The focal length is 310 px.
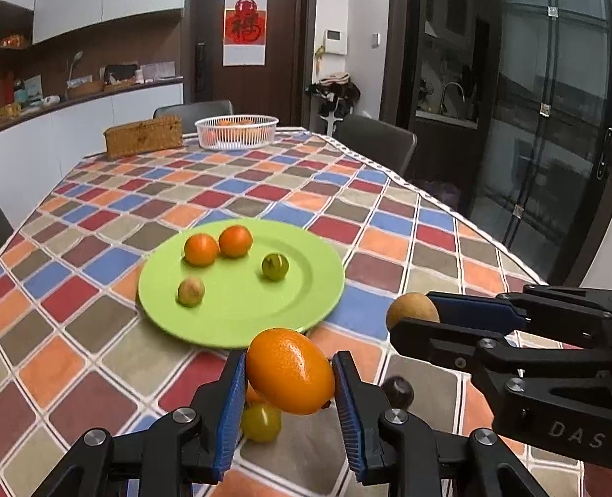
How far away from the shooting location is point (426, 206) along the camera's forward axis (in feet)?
1.882

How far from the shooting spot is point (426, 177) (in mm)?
2220

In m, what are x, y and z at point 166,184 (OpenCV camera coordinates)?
(-0.292, -0.141, 0.588)

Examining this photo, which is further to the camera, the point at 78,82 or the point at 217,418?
the point at 78,82

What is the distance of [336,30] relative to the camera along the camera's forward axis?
1.985 meters

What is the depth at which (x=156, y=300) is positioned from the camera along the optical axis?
268 mm

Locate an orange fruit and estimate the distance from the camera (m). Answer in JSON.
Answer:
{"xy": [292, 372], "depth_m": 0.101}

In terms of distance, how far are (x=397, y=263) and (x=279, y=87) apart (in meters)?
2.350

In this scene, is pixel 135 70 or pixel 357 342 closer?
pixel 357 342

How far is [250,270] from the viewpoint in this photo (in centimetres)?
34.1

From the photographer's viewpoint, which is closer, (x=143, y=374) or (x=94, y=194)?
(x=143, y=374)

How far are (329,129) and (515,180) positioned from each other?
139.7cm

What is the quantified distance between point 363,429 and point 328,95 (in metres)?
2.253

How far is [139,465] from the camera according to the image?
56 mm

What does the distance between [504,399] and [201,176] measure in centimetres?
65.8

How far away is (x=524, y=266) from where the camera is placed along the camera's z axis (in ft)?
1.330

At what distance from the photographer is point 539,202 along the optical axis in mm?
1061

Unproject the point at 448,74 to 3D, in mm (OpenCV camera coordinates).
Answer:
(1380, -1712, 2381)
